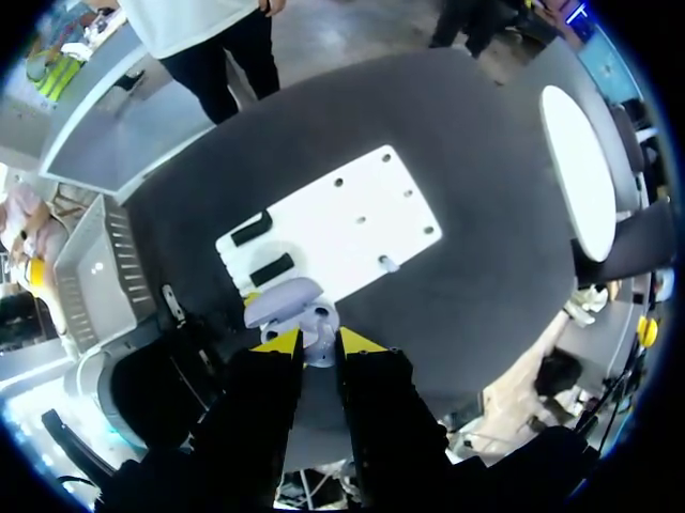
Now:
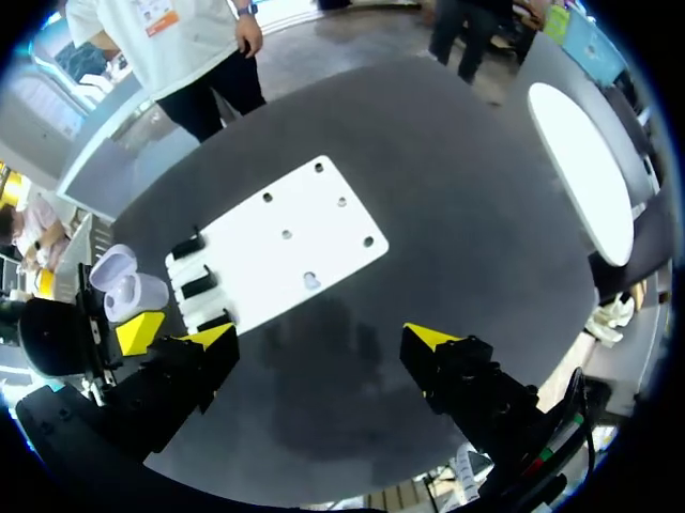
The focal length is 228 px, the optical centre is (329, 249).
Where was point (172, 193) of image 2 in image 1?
[212, 170]
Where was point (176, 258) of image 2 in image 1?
[237, 243]
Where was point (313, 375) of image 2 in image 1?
[382, 340]
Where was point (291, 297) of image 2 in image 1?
[367, 277]
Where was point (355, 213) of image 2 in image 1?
[418, 204]
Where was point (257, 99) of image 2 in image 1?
[268, 60]
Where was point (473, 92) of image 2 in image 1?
[502, 96]
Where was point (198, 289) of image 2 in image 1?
[270, 274]
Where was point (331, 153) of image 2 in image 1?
[393, 143]
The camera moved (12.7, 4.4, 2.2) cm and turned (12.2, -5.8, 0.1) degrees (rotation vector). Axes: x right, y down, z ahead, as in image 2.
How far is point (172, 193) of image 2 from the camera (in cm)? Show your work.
Same point in image 1: (212, 170)
Lens distortion: too large to triangulate
Estimated depth: about 32.9 cm
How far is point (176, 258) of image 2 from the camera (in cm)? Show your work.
Same point in image 1: (237, 243)
Lens distortion: too large to triangulate
Estimated depth: about 26.7 cm
